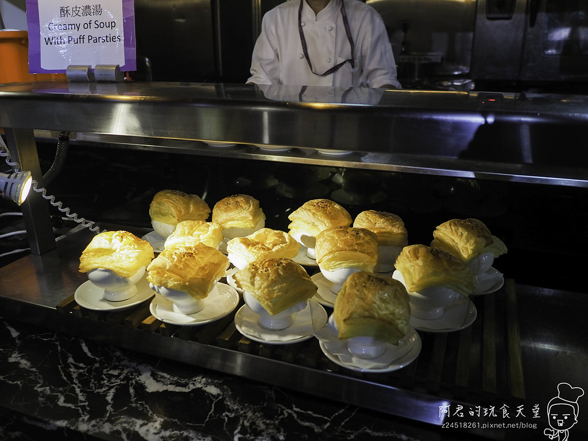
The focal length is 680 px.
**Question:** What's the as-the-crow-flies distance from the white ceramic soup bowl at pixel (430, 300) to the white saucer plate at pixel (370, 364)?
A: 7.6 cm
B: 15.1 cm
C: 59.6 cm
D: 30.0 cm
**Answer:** B: 15.1 cm

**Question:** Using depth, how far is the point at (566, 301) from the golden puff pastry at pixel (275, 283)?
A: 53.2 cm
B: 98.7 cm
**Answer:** A: 53.2 cm

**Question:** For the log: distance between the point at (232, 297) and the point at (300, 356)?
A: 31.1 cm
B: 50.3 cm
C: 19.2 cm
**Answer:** C: 19.2 cm

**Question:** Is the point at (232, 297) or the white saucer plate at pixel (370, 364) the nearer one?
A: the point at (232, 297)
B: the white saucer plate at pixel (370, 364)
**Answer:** B: the white saucer plate at pixel (370, 364)

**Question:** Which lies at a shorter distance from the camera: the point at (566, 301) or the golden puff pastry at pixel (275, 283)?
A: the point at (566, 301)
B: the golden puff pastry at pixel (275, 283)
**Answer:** B: the golden puff pastry at pixel (275, 283)

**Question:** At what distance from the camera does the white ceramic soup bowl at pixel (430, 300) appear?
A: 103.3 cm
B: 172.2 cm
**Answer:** A: 103.3 cm

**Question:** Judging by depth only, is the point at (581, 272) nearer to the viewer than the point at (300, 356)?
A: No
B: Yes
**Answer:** A: No

